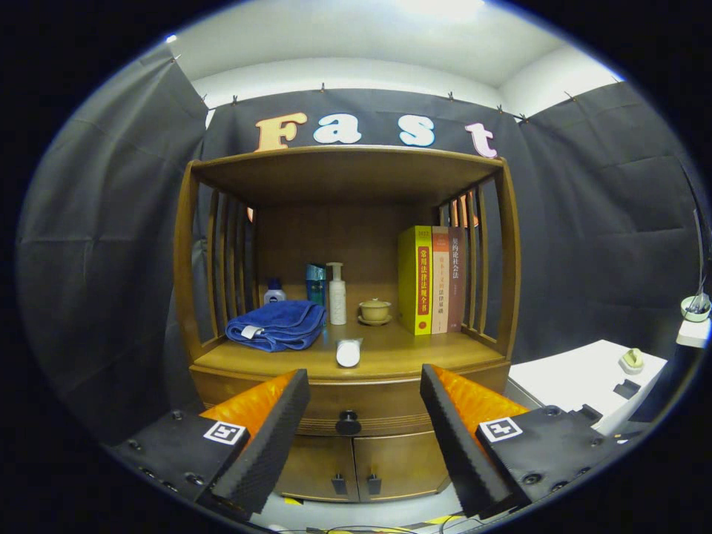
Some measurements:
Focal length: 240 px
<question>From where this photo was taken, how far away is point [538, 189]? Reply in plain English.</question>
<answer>Estimated at 38.3 inches.</answer>
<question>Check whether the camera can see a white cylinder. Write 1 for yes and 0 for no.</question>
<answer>1</answer>
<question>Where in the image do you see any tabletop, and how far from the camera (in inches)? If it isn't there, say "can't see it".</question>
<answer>[397, 357], 15.4 inches</answer>
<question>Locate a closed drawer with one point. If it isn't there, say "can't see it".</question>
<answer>[360, 406]</answer>
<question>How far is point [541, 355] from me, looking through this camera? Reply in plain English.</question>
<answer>37.0 inches from the camera.</answer>
